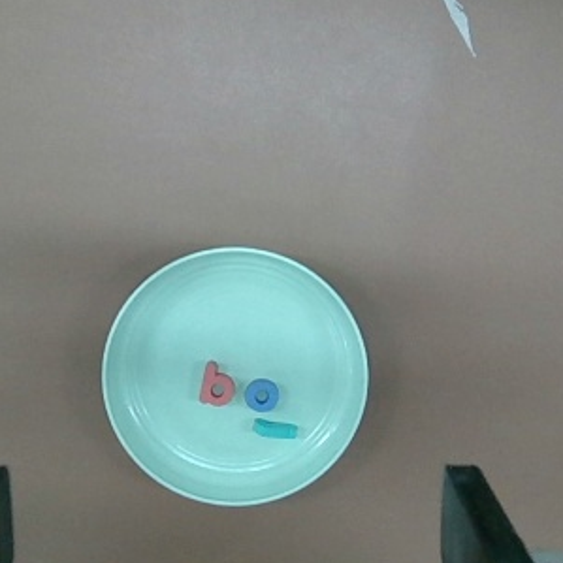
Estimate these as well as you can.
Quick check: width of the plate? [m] 0.197 metres
